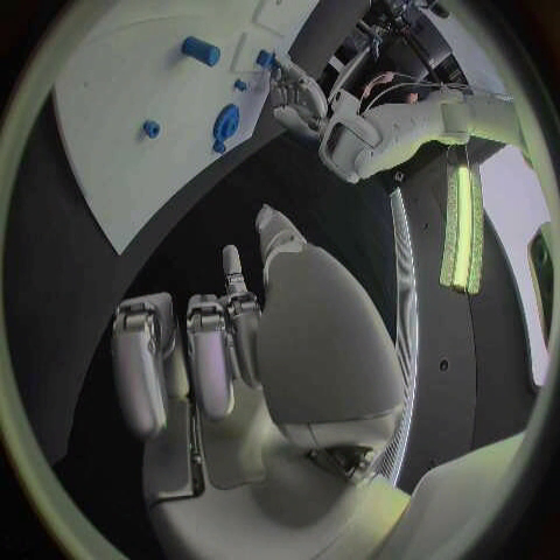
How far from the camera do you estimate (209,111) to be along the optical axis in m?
0.175

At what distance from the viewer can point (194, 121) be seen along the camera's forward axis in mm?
164

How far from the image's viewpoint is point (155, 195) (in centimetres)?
18.8

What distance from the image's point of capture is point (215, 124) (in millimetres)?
209

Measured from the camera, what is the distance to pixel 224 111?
201 millimetres

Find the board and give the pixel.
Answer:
[105,140]

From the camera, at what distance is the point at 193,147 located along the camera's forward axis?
0.202m

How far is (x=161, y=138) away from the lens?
13.3 cm

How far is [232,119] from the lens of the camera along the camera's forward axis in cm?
22.2
